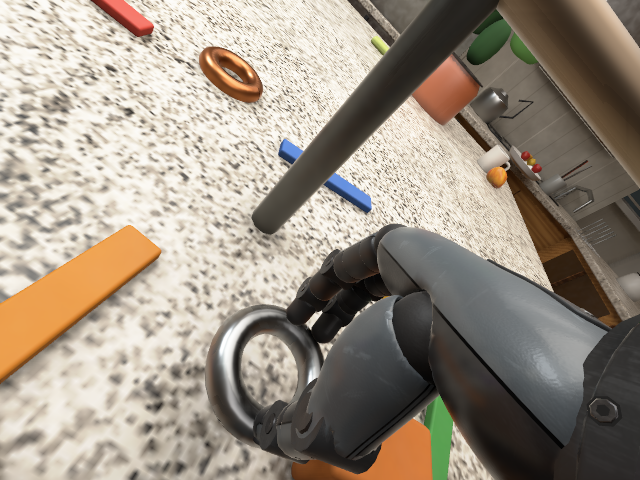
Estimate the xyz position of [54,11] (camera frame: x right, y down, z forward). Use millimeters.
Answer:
(-253, -217, 296)

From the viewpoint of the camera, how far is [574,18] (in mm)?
160

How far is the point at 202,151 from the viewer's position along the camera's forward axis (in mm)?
320

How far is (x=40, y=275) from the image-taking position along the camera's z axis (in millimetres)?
182

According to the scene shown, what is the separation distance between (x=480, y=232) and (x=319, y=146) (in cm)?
68.4

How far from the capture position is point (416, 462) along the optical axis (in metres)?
0.216

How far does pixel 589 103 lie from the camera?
0.183m

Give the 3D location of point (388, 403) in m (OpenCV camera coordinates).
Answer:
(0.018, 0.043, 0.082)

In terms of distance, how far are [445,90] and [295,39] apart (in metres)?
0.677

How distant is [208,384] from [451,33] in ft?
0.759

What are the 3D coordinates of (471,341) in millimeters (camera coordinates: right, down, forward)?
(31, 21, 64)

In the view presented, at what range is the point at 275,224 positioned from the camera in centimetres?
30.5

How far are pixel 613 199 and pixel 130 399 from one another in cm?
378.2

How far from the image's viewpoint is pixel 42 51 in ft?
0.865

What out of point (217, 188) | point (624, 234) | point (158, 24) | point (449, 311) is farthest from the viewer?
point (624, 234)

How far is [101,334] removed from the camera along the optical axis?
18.5cm

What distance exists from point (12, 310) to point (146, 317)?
0.065 metres

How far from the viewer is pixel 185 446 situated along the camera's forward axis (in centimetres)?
18.1

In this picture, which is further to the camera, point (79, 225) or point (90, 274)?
point (79, 225)

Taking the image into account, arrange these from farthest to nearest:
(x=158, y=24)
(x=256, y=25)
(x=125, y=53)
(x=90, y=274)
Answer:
(x=256, y=25) → (x=158, y=24) → (x=125, y=53) → (x=90, y=274)

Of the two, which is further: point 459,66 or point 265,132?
point 459,66

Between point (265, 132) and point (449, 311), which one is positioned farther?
point (265, 132)

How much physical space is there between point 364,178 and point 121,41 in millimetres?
365
